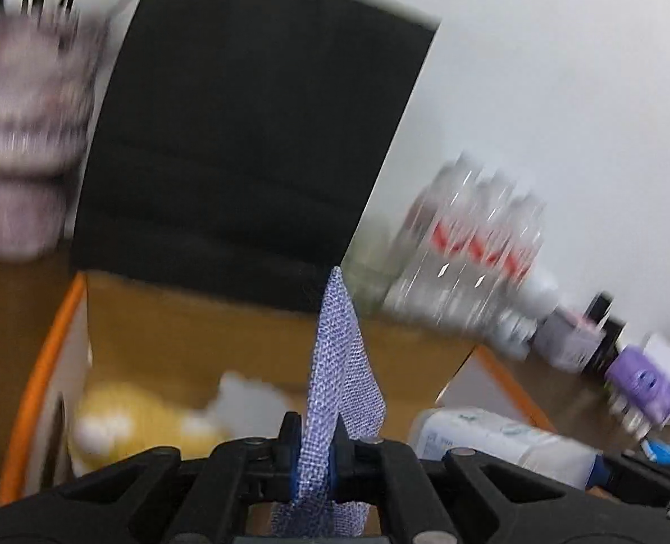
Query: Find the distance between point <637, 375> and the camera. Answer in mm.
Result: It's about 523mm away.
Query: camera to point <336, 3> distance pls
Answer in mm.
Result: The camera is 314mm from point <336, 3>.
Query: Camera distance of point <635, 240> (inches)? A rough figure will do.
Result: Approximately 26in.
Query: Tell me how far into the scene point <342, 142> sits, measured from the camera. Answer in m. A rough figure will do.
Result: Point <342, 142> sits about 0.36m away.
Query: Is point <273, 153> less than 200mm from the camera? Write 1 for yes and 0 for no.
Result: 0
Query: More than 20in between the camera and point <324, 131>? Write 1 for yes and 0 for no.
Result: 0
